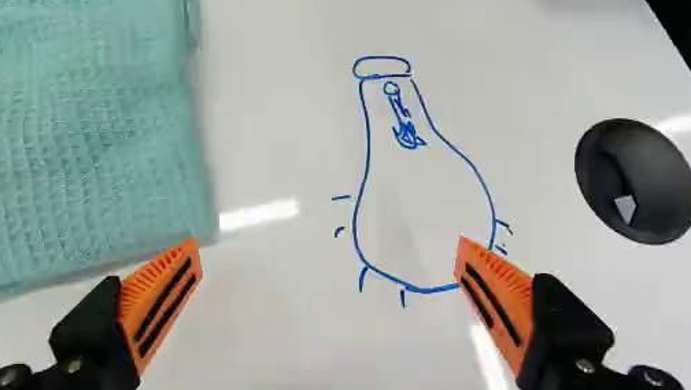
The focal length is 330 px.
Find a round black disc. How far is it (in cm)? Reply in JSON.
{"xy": [636, 183], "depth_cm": 22.2}
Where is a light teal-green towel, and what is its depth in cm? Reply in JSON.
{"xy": [55, 121], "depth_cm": 19.3}
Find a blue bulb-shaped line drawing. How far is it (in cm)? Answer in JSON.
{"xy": [369, 154], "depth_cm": 22.3}
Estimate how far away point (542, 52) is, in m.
0.254
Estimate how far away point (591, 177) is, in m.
0.223
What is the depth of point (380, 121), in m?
0.231
